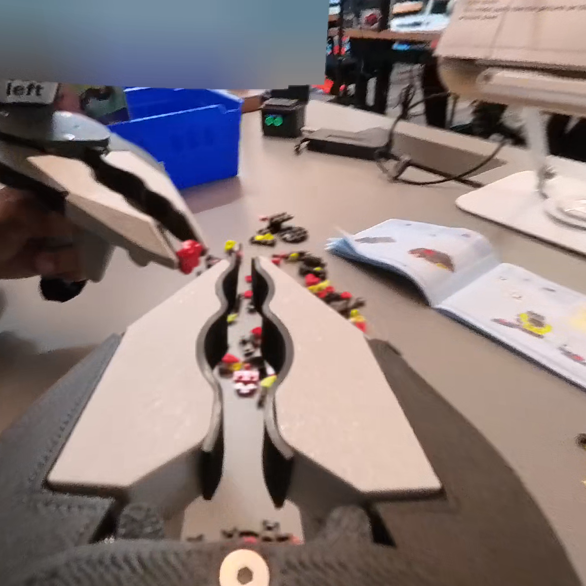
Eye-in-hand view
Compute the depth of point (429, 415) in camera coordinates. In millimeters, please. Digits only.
79
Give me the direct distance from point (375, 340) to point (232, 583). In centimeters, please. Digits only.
5.9
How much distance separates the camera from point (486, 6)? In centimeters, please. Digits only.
41.8
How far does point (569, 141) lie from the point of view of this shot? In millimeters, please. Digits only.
1922
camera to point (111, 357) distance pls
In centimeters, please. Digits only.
8.5
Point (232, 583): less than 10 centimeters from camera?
Yes
